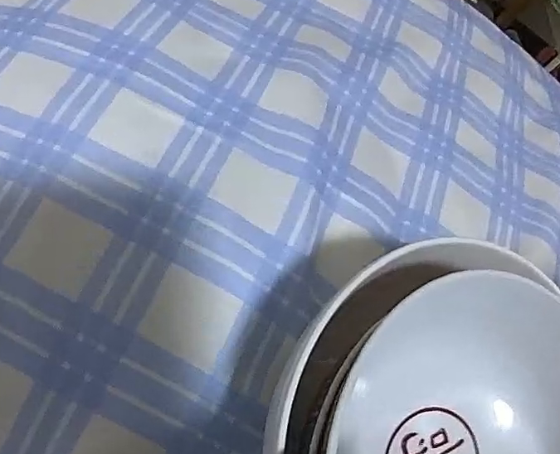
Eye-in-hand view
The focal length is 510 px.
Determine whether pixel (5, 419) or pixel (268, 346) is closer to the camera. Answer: pixel (5, 419)
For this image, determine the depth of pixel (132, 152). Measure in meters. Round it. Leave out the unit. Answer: 0.19
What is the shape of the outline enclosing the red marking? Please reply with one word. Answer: Circle
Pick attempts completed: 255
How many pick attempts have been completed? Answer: 255 pick attempts
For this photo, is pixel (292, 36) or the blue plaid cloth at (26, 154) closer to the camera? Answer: blue plaid cloth at (26, 154)
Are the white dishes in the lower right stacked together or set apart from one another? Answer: Stacked together
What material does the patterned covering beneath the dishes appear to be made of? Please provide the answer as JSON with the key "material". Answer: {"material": "fabric"}
